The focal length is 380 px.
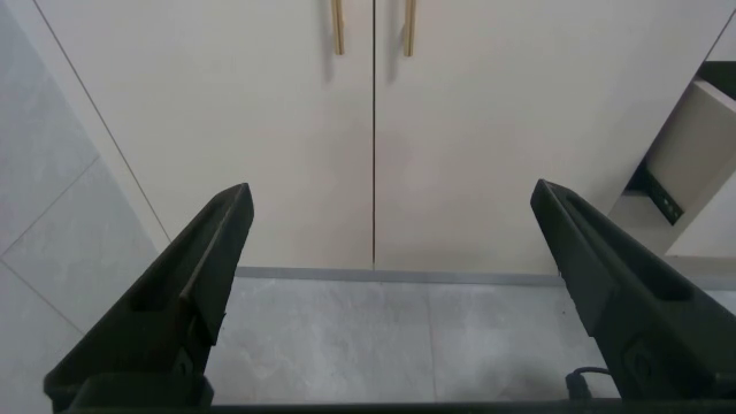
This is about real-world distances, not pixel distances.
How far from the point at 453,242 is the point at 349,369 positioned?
1.037 ft

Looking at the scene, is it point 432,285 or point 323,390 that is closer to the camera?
point 323,390

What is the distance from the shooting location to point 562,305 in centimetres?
80.3

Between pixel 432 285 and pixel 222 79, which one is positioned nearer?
pixel 222 79

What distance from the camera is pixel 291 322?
2.612 feet

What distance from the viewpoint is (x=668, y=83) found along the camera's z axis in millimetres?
447

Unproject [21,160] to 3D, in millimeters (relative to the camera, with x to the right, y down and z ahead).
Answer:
(-404, -59, 444)

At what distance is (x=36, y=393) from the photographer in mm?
485

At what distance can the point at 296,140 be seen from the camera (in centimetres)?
53.0

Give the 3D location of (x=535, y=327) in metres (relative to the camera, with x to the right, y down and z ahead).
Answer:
(0.344, 0.237, 0.770)

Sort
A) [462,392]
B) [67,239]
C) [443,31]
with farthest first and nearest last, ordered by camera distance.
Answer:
[462,392] > [67,239] > [443,31]

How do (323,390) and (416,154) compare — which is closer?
(416,154)

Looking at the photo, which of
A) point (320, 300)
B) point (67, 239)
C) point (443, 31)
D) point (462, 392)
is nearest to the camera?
point (443, 31)

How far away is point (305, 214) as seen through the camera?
635 millimetres

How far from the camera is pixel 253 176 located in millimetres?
580

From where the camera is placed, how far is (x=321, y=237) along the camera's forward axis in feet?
2.219

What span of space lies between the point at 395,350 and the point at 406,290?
141 millimetres

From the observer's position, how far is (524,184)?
0.569 m

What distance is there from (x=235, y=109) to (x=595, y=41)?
1.428 ft

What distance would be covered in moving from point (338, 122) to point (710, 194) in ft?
1.474

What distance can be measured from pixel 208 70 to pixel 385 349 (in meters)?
0.578

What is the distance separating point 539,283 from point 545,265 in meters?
0.147

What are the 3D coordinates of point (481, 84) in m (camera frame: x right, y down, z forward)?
(0.139, -0.153, 0.459)
